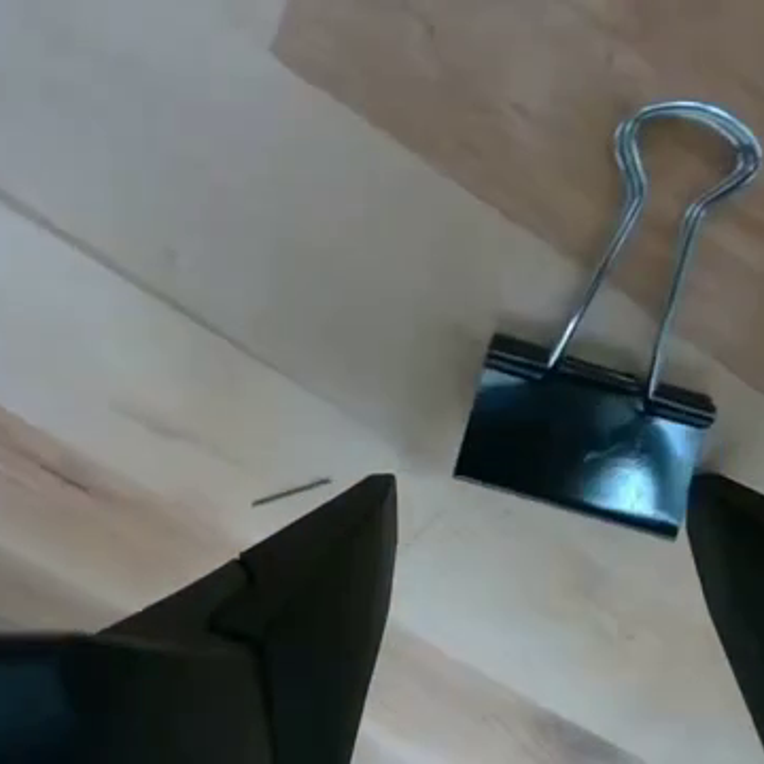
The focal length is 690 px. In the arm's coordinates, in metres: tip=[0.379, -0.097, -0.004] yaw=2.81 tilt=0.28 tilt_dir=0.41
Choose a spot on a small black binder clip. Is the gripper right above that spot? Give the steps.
Small black binder clip: pixel (582, 438)
Spot straight below the gripper: (551, 501)
Gap right in the picture ≈ 0.005 m
Gap up in the picture ≈ 0.016 m
Picture right, in the arm's axes = (cos(yaw), sin(yaw)) = (cos(2.81), sin(2.81)) = (-0.946, 0.326)
Picture up, in the arm's axes = (-sin(yaw), cos(yaw)) = (-0.326, -0.946)
Move = gap right × picture right + gap up × picture up = 0.005 × (-0.946, 0.326) + 0.016 × (-0.326, -0.946) = (-0.010, -0.014) m
New position = tip + move = (0.379, -0.097) + (-0.010, -0.014) = (0.369, -0.111) m
Length of the move = √((-0.010)² + (-0.014)²) = 0.017 m
Lined up (within 0.02 m)? 0.017 < 0.02, so yes
